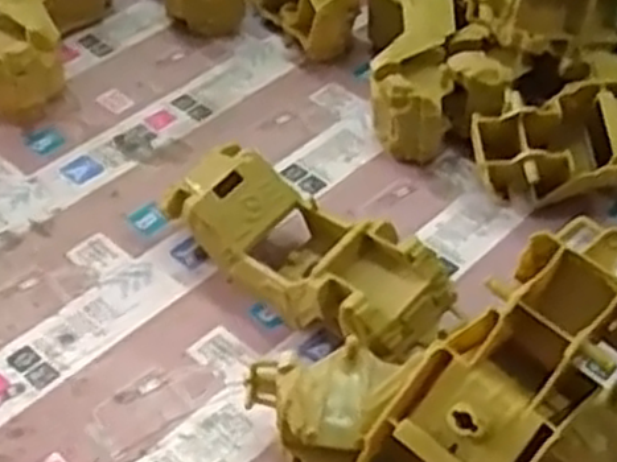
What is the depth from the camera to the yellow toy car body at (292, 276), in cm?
48.0
